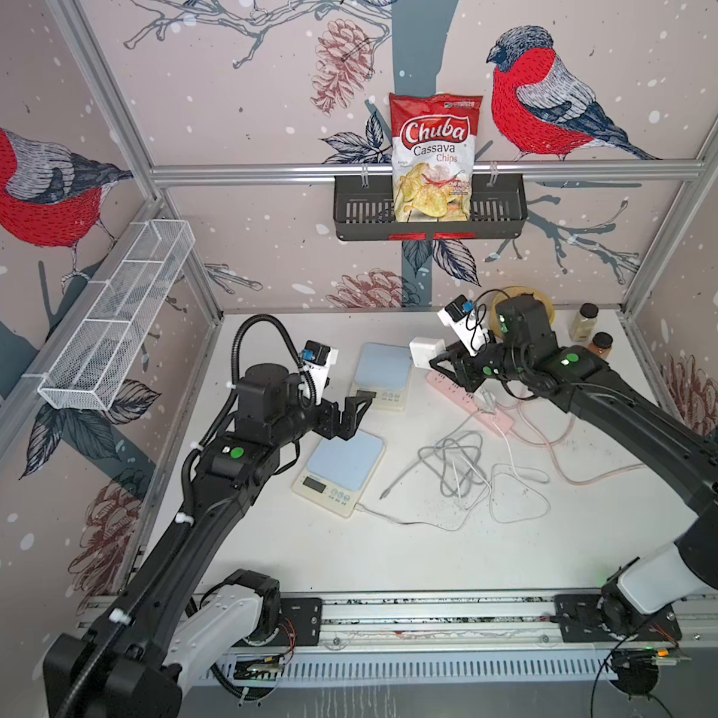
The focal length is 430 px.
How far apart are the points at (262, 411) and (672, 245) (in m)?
1.05
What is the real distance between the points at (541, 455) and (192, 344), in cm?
93.4
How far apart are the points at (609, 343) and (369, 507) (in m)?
0.66
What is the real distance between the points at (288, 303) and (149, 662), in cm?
96.5
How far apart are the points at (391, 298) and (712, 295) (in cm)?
77.1
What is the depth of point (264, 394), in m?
0.55
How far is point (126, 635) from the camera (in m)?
0.40
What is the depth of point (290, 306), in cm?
127.4
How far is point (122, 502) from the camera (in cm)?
87.0
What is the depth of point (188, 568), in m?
0.44
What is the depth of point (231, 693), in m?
0.68
